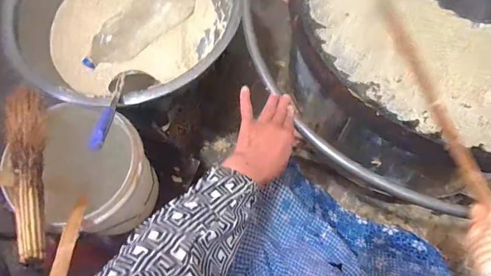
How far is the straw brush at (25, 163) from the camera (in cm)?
64.1
